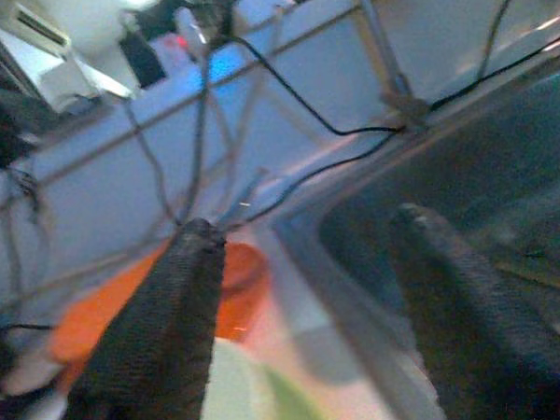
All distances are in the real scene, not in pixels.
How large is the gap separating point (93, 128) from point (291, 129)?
0.280m

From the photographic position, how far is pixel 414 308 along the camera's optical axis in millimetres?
87

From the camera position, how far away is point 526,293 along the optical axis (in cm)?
45.1

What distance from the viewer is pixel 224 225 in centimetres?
58.4

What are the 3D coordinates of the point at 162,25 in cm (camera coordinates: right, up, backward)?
(-17.2, 27.1, -55.1)

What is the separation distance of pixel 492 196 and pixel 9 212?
0.695m

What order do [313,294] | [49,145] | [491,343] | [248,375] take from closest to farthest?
[491,343], [248,375], [313,294], [49,145]

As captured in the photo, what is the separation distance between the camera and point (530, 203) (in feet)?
1.840

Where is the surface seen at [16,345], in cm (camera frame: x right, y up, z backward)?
(-38.2, -19.7, -54.1)

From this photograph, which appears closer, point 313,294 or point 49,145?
point 313,294

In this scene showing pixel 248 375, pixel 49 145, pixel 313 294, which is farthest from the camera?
pixel 49 145

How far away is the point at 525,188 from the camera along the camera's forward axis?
1.843 ft

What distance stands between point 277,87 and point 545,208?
43.4cm

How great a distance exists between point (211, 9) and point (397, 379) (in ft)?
1.773

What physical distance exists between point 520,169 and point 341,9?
13.82 inches

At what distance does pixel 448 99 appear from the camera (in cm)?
61.5

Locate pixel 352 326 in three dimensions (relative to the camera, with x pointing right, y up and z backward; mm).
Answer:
(49, -80, -258)

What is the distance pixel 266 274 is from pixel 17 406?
303 mm

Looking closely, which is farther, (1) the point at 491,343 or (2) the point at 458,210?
(2) the point at 458,210

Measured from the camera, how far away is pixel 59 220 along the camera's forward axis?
541 millimetres

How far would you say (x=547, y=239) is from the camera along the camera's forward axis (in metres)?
0.514

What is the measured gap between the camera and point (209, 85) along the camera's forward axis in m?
0.520
